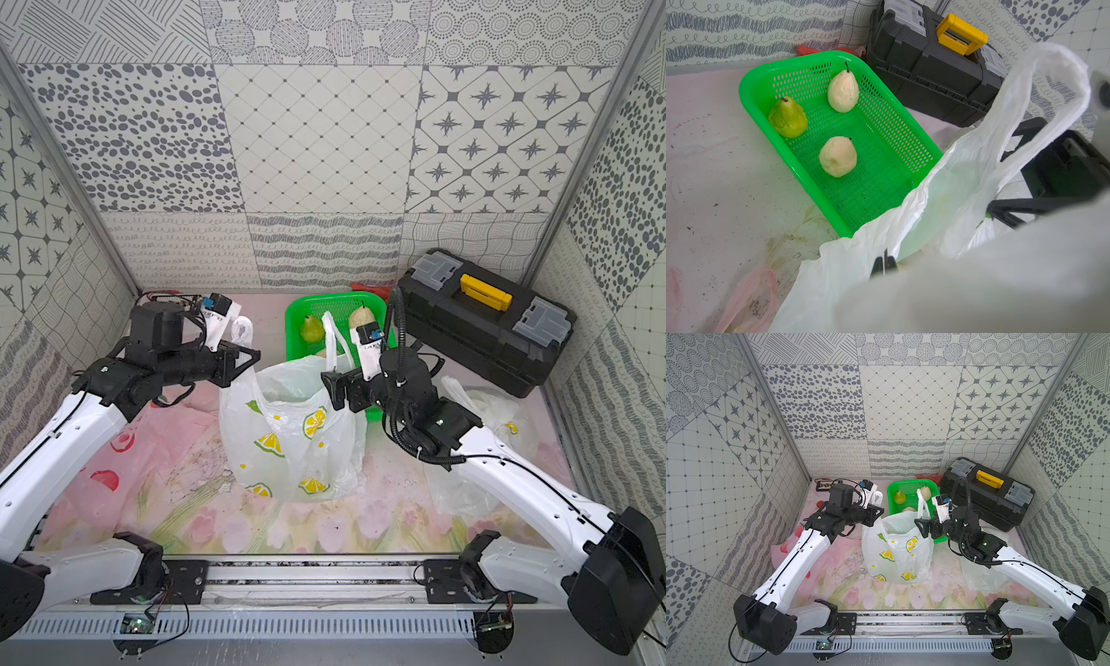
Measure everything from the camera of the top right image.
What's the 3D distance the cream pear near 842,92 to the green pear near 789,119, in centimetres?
That's roughly 12.7 centimetres.
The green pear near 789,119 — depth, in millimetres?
The camera is 327 millimetres from the green pear near 789,119.
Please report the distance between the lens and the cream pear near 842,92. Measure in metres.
Roughly 0.398 metres.
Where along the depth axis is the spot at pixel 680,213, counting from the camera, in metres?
It's 0.266 metres away.
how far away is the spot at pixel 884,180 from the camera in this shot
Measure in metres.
About 0.430 metres from the camera.
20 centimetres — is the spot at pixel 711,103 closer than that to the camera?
No
